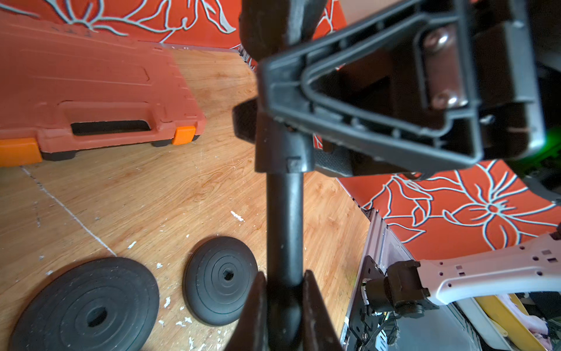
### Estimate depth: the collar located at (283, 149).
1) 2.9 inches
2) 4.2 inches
1) 2.9 inches

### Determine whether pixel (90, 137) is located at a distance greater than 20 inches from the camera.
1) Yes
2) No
2) No

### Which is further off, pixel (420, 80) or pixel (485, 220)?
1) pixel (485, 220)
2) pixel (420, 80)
1) pixel (485, 220)

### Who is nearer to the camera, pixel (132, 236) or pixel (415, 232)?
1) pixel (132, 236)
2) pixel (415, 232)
1) pixel (132, 236)

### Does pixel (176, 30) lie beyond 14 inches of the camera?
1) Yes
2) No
1) Yes

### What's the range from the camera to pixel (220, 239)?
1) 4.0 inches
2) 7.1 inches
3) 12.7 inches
3) 12.7 inches

